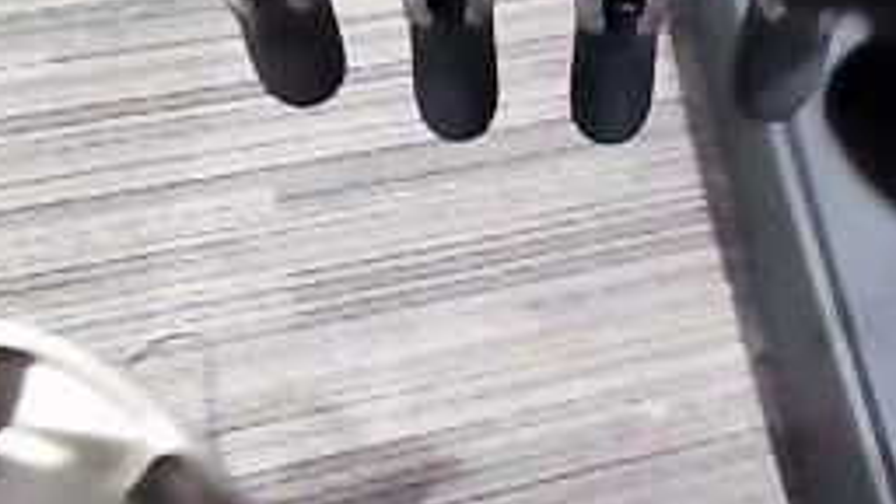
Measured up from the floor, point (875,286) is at 116 millimeters.
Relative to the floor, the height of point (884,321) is 115 millimeters.
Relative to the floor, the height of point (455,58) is 436 millimeters.
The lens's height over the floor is 591 millimeters.
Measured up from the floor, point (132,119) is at 0 millimeters.
